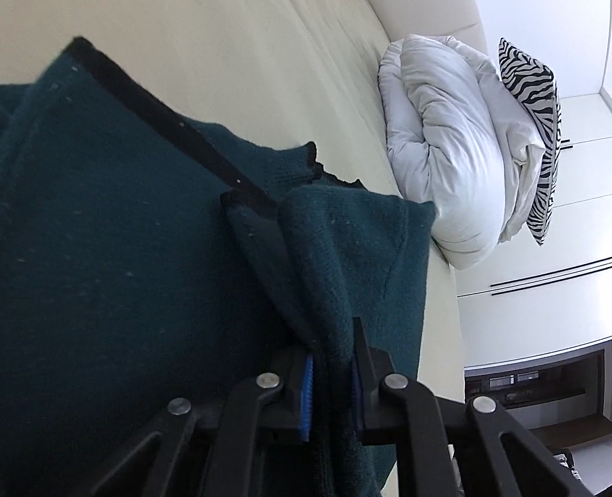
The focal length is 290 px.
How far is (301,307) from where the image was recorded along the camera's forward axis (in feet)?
0.364

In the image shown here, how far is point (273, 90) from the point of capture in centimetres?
21.3

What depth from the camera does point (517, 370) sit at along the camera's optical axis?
4.405 feet

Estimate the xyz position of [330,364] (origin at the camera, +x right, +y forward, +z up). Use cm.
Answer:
(0.8, 9.8, -4.2)

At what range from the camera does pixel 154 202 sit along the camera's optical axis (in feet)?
0.358

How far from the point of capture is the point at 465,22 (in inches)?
40.29

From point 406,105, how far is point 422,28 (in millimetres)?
1020

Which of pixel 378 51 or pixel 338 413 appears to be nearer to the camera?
pixel 338 413

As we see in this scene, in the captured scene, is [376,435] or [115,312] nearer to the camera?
[376,435]

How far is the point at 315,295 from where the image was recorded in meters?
0.108

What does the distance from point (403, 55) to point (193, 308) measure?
733 millimetres

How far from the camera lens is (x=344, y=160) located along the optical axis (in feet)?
1.018

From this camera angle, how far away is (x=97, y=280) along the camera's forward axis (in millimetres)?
82

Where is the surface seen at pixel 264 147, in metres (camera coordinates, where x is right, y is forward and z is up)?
(-0.029, 0.189, 0.069)

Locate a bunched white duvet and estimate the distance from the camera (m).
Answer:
[452,148], 0.467 m

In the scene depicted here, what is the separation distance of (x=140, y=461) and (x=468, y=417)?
8.5cm

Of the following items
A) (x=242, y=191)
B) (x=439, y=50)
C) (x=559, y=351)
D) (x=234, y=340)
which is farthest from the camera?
(x=559, y=351)

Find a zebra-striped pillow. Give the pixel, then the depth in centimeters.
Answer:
(532, 119), 44.1 centimeters

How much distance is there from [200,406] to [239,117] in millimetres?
166
